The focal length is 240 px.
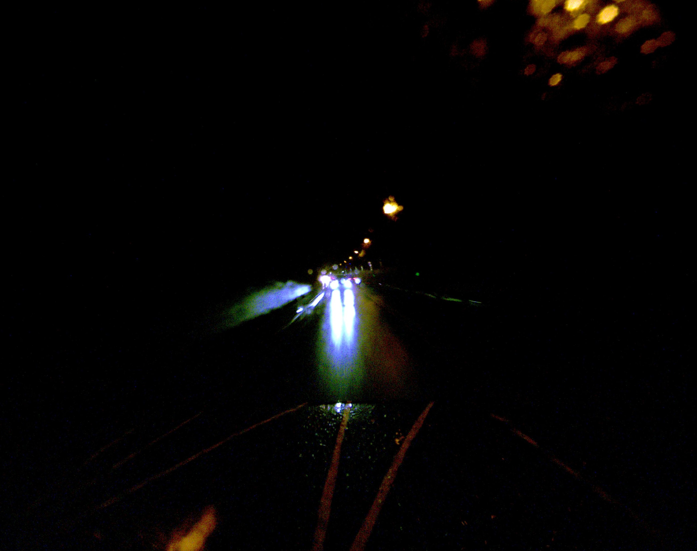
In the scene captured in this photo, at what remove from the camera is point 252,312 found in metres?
8.38

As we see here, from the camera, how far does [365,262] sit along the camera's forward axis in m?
56.0

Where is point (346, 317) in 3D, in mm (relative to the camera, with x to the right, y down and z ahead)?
(-147, 1576, 9752)

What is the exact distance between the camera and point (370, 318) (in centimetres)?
945

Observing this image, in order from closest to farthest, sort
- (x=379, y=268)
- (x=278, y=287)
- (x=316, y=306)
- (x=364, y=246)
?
1. (x=278, y=287)
2. (x=316, y=306)
3. (x=364, y=246)
4. (x=379, y=268)

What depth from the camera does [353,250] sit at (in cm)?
3301

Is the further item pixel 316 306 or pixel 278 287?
pixel 316 306

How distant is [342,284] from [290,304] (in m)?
14.8

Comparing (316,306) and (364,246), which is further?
(364,246)

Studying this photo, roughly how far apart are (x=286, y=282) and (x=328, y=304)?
8.98 feet

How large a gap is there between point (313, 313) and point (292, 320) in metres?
2.48

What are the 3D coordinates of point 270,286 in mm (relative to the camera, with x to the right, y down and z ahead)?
(-3459, 370, 10621)

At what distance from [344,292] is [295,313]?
1798cm

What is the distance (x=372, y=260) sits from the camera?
156 ft

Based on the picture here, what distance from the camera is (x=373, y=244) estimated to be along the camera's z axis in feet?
88.9

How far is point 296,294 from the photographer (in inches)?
612

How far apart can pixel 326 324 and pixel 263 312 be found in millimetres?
2728

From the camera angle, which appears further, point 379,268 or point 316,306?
point 379,268

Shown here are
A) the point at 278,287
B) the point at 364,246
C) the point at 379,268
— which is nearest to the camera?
the point at 278,287

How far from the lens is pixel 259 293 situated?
9336 millimetres

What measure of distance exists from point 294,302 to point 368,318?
6.20 m

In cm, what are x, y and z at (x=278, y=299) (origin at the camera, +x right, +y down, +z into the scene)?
(-336, 99, 1158)

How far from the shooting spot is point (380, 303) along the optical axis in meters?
13.9
